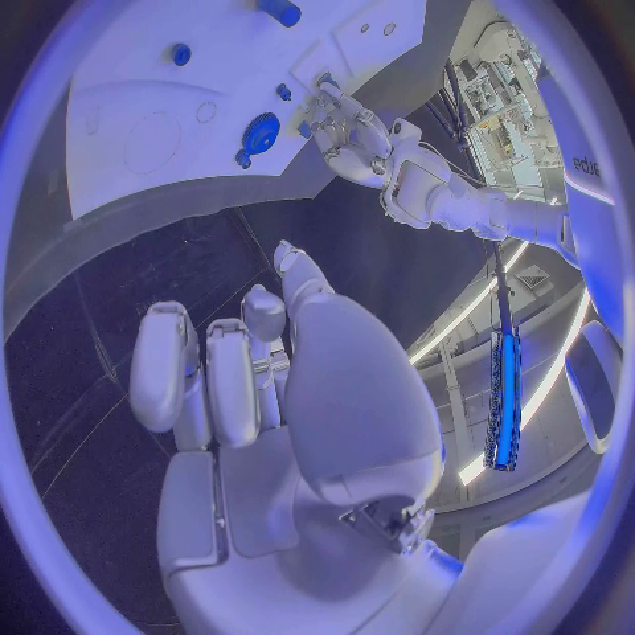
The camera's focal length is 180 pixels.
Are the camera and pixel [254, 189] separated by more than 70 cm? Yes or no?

No

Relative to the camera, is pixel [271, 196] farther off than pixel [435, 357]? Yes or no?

No

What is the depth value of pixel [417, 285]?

113.8 cm

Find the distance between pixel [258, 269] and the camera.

108.7 cm

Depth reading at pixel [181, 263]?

73.5 cm

